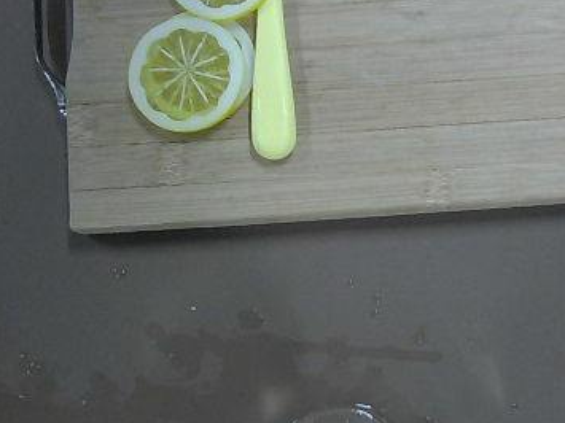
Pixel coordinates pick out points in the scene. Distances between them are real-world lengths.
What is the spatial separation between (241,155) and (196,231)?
0.048 m

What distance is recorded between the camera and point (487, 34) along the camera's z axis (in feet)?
1.228

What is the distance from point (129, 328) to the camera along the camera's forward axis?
38.5cm

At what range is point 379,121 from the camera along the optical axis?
37.3 centimetres

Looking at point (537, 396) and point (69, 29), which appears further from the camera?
point (69, 29)

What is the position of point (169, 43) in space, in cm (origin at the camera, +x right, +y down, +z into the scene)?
(-5.6, -8.4, 37.9)

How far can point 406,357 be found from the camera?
37.1cm

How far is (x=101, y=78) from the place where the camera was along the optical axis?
38.7cm

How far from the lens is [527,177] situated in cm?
36.3

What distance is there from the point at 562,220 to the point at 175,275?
20.3cm

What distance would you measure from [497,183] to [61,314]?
0.767 feet

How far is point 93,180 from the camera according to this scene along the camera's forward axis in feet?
1.246

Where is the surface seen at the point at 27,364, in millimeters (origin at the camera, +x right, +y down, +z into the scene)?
(-132, 80, 387)

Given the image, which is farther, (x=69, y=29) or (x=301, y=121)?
(x=69, y=29)

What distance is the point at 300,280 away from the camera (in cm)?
38.1

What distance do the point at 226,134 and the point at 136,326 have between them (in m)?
0.110

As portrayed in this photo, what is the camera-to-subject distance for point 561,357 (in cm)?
36.4

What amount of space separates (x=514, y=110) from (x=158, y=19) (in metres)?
0.188

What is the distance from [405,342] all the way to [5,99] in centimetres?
24.9

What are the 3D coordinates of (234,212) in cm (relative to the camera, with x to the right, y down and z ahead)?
(-2.4, 0.1, 37.2)
